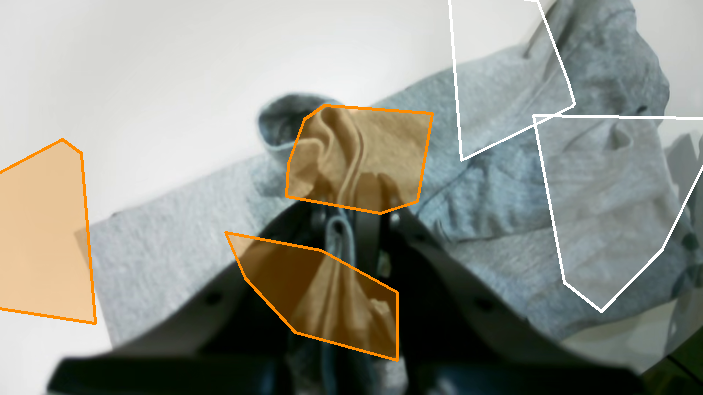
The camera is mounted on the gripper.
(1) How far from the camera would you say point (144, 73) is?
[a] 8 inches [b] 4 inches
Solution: a
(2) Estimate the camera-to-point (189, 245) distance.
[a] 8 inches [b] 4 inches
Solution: a
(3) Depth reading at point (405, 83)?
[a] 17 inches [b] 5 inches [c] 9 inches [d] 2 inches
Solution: c
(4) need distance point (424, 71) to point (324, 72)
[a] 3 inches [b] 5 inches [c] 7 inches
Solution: a
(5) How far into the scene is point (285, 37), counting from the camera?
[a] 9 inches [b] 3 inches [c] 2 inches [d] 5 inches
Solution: a
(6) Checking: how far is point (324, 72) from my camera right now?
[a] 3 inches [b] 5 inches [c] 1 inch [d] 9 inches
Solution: d
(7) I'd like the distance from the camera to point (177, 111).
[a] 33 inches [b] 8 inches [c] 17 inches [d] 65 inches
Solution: b
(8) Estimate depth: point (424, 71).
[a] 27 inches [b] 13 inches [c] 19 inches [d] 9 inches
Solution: d
